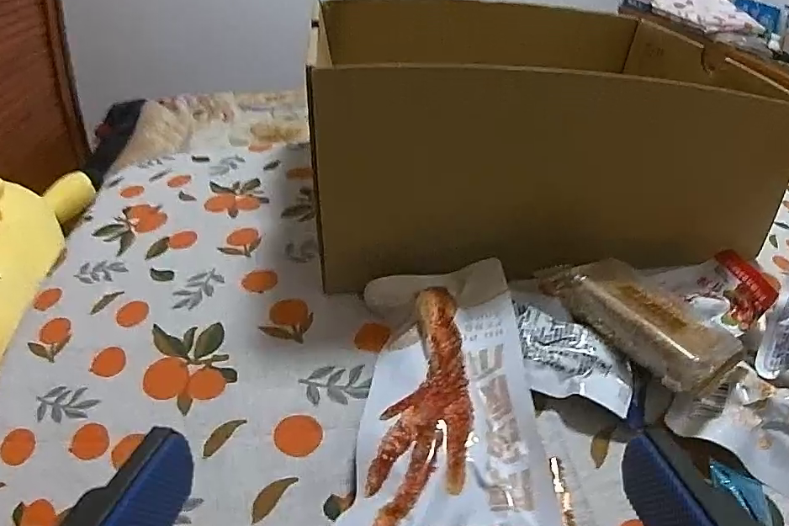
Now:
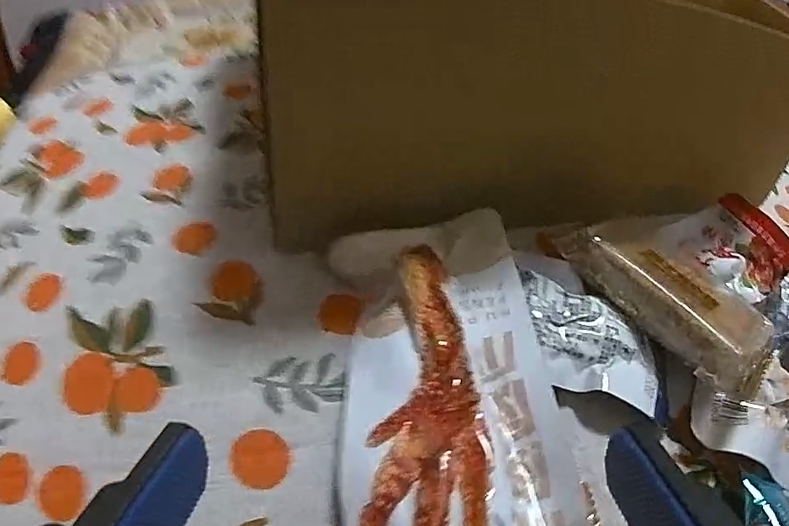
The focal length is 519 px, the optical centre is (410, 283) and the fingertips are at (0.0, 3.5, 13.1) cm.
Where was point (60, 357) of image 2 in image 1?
[143, 359]
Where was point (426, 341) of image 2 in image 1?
[433, 349]
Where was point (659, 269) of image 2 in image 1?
[634, 299]
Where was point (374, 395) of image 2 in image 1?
[391, 388]
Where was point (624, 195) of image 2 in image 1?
[620, 248]
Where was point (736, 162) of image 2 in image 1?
[726, 218]
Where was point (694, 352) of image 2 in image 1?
[660, 363]
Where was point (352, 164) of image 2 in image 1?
[383, 222]
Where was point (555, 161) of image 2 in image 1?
[549, 219]
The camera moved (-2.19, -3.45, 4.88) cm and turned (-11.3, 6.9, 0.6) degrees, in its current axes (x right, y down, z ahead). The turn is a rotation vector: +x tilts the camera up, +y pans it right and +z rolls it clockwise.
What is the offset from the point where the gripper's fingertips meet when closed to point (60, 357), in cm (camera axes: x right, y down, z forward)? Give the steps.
Same point in image 1: (143, 359)
Lens distortion: noticeable, but triangulation still works here
Corrected for the turn = (143, 359) rotated by (11.3, -6.9, -0.6) degrees = (62, 261)
Parallax in y = 261 - 357 = -96 px
Pixels from centre = 261 - 283 = -22 px
Depth = (focal length · move down - pixels from centre · move ahead) / parallax = (519 · (-3.45) - (-22) · 4.88) / (-96) = (-1790.55 - (-107.36)) / (-96) = -1683.19 / (-96) = 17.5 cm
Right of the camera ≈ -14.3 cm
Down from the camera ≈ 3.0 cm
From the fingertips = (right, down, depth) - fingertips = (-14.3, 3.0, 17.5) - (0.0, 3.5, 13.1) = (-14.3, -0.5, 4.4) cm
Would closing now pinch that exact spot? no
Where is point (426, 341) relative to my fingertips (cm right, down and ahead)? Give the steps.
Same point in image 1: (433, 349)
Lens distortion: small
Corrected for the turn = (433, 349) rotated by (11.3, -6.9, -0.6) degrees = (370, 246)
Parallax in y = 246 - 341 = -95 px
Pixels from centre = 246 - 283 = -37 px
Depth = (focal length · move down - pixels from centre · move ahead) / parallax = (519 · (-3.45) - (-37) · 4.88) / (-95) = (-1790.55 - (-180.56)) / (-95) = -1609.99 / (-95) = 16.9 cm
Right of the camera = (x - centre x) · depth / focal length = (426 - 410) · 16.9 / 519 = 0.5 cm
Down from the camera = (y - centre y) · depth / focal length = (341 - 283) · 16.9 / 519 = 1.9 cm
From the fingertips = (right, down, depth) - fingertips = (0.5, 1.9, 16.9) - (0.0, 3.5, 13.1) = (0.5, -1.6, 3.8) cm
Would closing now pinch that exact spot? no
